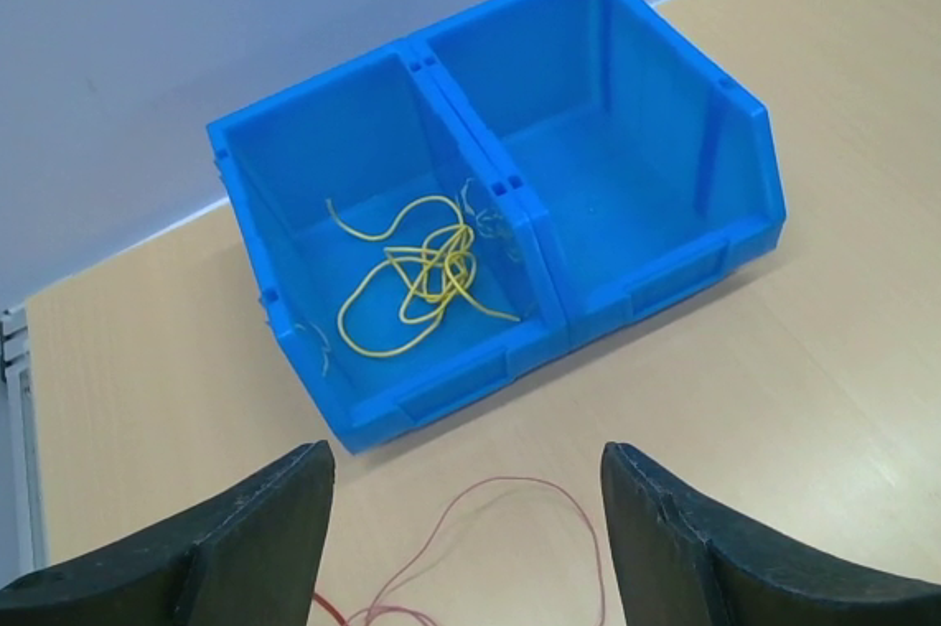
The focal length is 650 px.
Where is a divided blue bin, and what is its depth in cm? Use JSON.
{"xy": [554, 109], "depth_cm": 53.3}
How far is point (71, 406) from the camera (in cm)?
48.7
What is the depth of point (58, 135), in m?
0.474
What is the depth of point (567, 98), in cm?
52.9
